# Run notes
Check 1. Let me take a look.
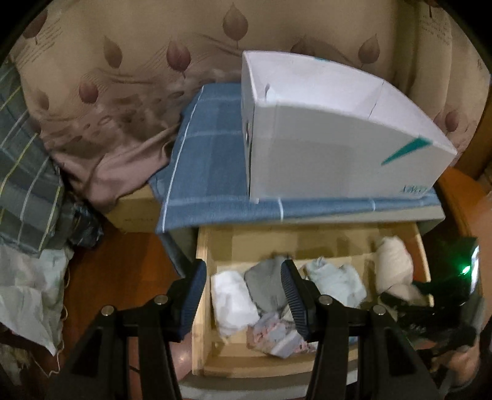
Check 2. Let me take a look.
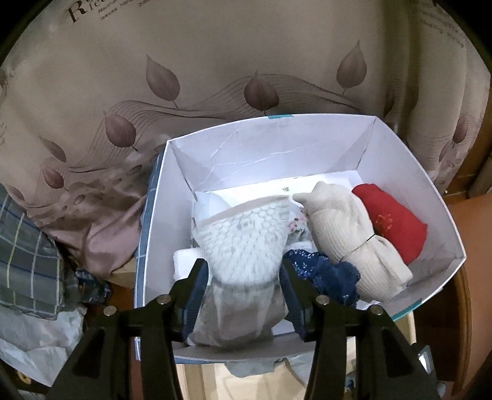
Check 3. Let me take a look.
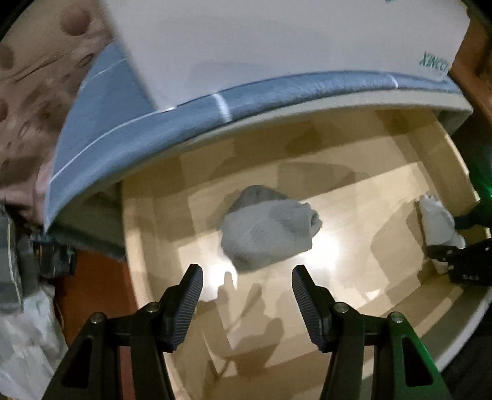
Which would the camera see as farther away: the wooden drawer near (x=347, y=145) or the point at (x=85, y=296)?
The point at (x=85, y=296).
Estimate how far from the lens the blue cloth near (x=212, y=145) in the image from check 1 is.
26.0 centimeters.
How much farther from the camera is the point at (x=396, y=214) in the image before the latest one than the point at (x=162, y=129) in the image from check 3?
8.1 centimeters.
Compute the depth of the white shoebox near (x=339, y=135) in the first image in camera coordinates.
13.4 centimeters.
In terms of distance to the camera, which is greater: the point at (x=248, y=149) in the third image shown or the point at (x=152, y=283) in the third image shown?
The point at (x=248, y=149) in the third image shown.
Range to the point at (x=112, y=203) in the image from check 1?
49.3 centimeters.
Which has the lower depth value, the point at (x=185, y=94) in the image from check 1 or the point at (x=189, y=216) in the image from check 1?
The point at (x=189, y=216) in the image from check 1.
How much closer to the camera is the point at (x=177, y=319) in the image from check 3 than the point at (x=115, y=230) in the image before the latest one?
42.6 centimeters.
